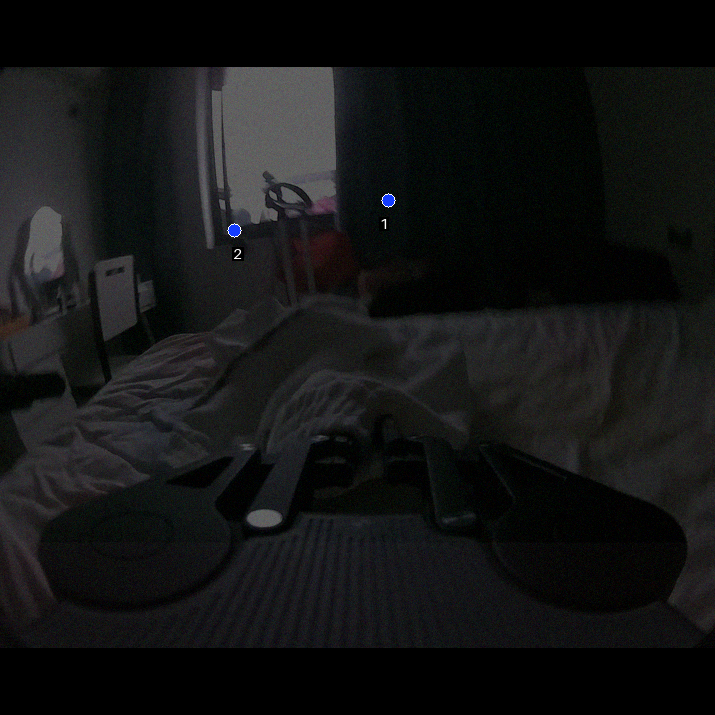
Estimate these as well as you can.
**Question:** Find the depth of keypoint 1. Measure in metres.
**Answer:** I'd say 1.57 metres.

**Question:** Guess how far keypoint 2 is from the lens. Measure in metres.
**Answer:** Its depth is about 1.80 metres.

